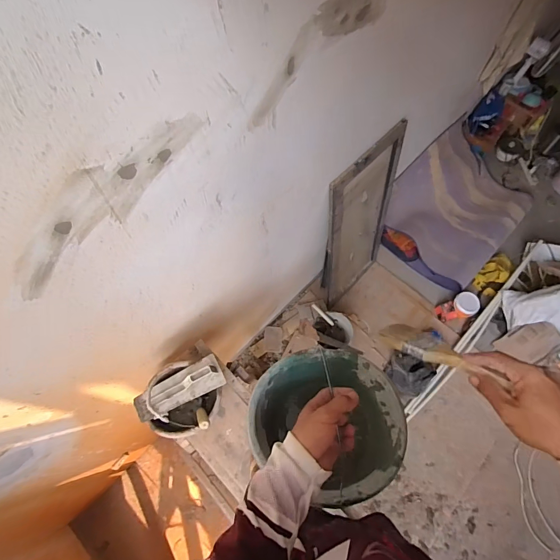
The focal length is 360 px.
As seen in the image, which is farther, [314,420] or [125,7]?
[125,7]

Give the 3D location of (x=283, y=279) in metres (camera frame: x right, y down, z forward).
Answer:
(0.019, -0.001, 2.041)

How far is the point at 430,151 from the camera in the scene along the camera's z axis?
2.619 m

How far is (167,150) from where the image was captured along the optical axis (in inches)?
29.48

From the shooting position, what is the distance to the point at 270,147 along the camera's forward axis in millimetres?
1055

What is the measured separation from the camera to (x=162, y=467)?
2.101m

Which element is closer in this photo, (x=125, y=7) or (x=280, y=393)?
(x=125, y=7)

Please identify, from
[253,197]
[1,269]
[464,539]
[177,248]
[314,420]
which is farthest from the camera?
[464,539]

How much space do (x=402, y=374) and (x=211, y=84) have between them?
200.5 centimetres

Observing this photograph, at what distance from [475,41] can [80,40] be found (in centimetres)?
239.8

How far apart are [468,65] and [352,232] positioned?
129.4cm

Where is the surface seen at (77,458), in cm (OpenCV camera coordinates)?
(-82.9, 73.1, 148.9)

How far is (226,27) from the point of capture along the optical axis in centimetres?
66.1

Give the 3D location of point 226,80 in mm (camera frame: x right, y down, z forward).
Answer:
(-110, -409, 746)

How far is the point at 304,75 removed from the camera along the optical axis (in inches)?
36.51

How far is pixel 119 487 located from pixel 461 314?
95.59 inches

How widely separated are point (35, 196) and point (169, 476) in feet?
6.499

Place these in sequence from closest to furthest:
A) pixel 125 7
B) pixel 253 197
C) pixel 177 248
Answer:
pixel 125 7
pixel 177 248
pixel 253 197

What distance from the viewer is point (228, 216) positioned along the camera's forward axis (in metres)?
1.121

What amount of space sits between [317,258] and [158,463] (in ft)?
4.990

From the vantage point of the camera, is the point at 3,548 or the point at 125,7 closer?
the point at 125,7

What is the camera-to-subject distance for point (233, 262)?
1.385m

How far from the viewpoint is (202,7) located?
0.600 m
